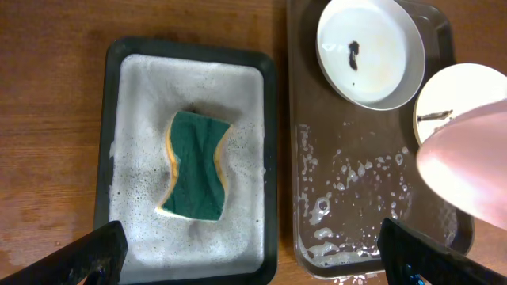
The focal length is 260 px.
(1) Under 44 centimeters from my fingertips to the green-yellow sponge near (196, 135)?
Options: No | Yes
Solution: Yes
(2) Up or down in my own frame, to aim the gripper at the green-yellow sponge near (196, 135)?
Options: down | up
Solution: down
